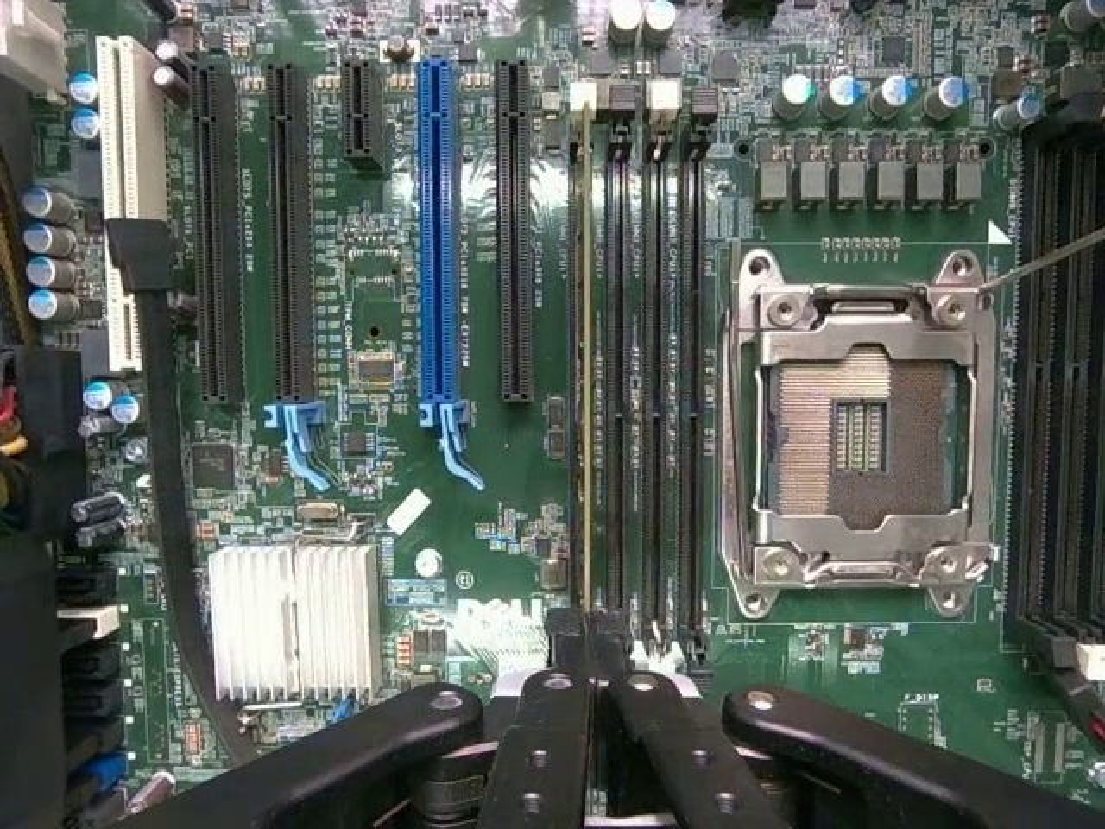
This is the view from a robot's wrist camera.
So how far away from us is the motherboard in this picture? Tell me briefly. The motherboard sits about 185 mm away.
So how far away from us is the CPU socket in this picture? Tell me briefly. The CPU socket sits about 187 mm away.
So how far away from us is the white heatsink block in this picture? Tell me briefly. The white heatsink block sits about 186 mm away.
What's the actual width across the white heatsink block? Tell me briefly. Probably around 44 mm.
